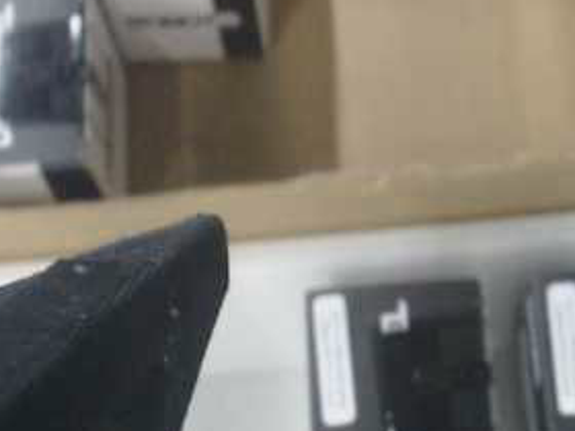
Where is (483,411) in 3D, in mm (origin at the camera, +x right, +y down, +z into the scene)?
(49, 49, 331)

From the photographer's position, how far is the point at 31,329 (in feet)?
0.359

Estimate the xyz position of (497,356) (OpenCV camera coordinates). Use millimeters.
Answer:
(59, 40, 374)

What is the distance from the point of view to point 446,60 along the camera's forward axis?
44.3cm

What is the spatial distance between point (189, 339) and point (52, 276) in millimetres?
22

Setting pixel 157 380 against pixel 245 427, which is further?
pixel 245 427

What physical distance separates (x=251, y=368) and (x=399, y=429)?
0.260 feet

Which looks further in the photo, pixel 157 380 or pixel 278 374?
pixel 278 374

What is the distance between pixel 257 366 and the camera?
399 mm

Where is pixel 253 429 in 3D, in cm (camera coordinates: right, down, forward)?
(-1.0, 6.2, 39.1)

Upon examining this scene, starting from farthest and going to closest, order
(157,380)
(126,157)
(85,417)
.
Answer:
(126,157), (157,380), (85,417)

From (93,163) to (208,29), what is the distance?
67 millimetres

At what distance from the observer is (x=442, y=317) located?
34.6 centimetres

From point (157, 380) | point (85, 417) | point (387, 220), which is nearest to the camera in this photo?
point (85, 417)

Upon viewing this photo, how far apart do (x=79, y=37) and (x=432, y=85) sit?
0.117m

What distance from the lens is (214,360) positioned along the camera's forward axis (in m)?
0.401

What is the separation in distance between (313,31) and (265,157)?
0.163 ft

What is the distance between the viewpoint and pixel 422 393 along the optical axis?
334mm

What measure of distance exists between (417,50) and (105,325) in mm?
343

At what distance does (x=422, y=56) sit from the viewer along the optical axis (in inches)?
17.48

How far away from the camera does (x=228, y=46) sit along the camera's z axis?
44.1 centimetres

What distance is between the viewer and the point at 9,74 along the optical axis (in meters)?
0.391

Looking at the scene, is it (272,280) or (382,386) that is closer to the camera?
(382,386)
